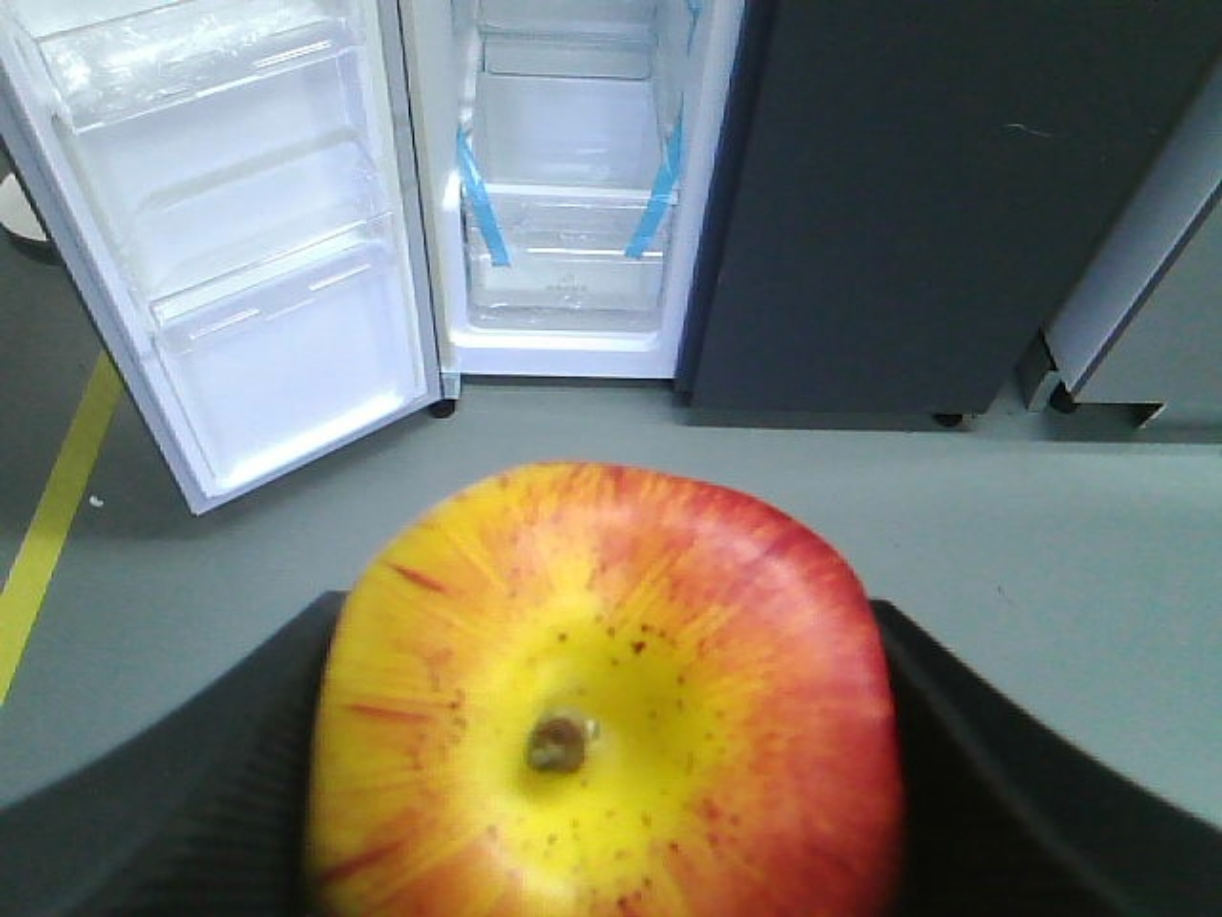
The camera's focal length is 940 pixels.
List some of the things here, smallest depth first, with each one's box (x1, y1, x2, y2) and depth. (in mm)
white open refrigerator: [0, 0, 745, 512]; 1032 mm
dark gray cabinet: [676, 0, 1222, 413]; 1131 mm

